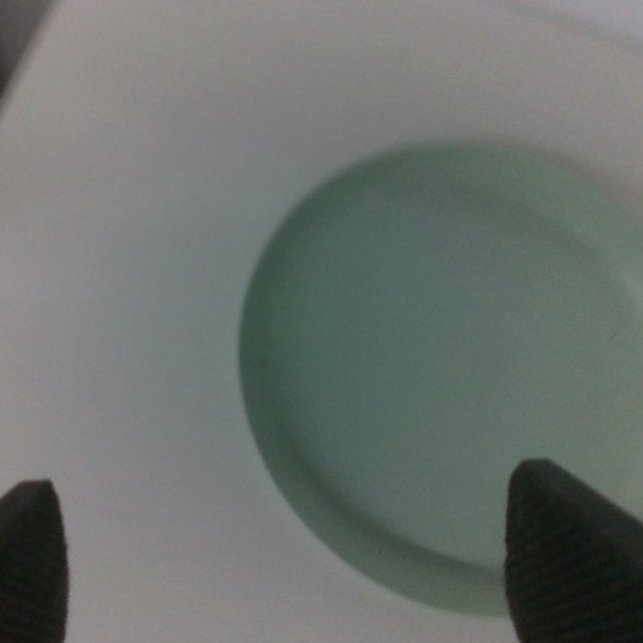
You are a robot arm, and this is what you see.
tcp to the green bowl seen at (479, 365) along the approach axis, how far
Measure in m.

0.203

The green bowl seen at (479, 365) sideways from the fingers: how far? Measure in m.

right: 0.083

